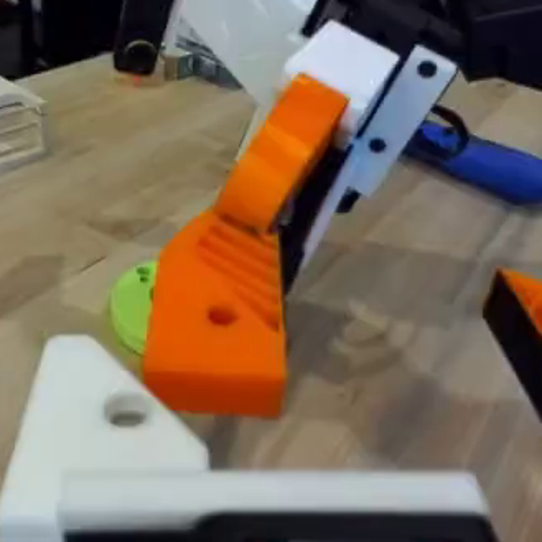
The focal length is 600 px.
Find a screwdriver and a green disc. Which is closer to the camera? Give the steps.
Screwdriver: pixel (499, 168), depth: about 57.8 cm
Green disc: pixel (134, 289), depth: about 40.2 cm
Comparison: 40.2 < 57.8
Answer: green disc
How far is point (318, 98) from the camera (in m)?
0.195
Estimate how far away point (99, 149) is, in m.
0.591
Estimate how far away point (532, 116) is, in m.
0.783
